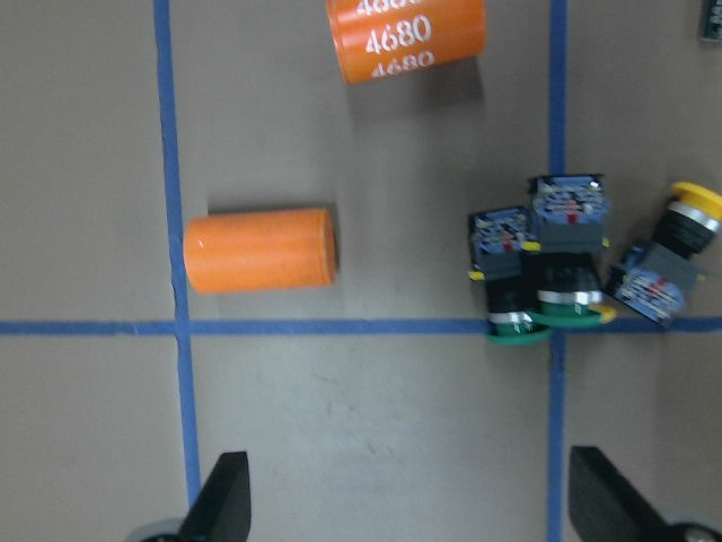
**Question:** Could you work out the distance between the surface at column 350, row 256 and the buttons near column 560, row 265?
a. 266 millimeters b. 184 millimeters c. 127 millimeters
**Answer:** c. 127 millimeters

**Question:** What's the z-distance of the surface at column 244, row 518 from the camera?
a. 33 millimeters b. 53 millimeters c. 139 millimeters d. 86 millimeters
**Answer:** c. 139 millimeters

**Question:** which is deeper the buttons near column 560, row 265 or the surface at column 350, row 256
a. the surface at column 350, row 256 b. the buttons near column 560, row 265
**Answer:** a. the surface at column 350, row 256

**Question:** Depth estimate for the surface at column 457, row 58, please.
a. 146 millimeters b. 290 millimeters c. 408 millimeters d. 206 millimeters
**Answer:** b. 290 millimeters

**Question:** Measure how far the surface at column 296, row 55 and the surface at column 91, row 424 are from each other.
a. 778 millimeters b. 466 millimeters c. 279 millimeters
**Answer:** c. 279 millimeters

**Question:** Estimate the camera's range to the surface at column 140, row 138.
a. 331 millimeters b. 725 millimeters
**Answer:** a. 331 millimeters

